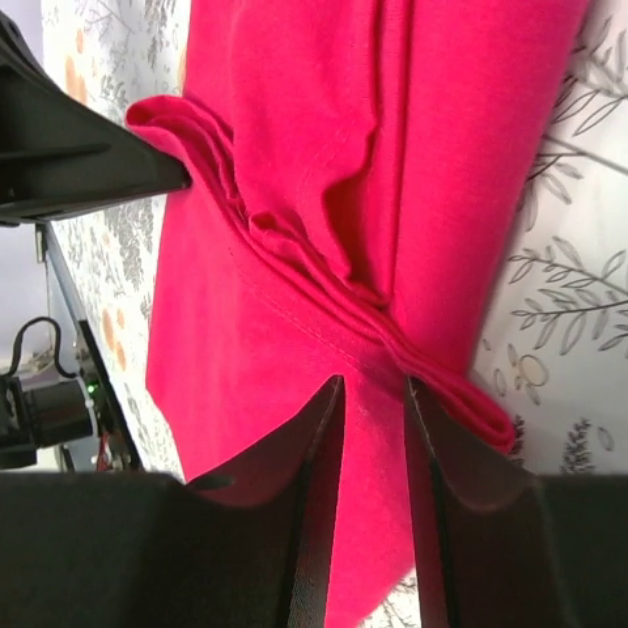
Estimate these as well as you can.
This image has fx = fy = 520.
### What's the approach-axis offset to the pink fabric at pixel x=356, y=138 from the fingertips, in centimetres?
5.1 cm

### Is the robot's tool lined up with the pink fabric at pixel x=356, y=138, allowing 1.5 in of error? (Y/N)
N

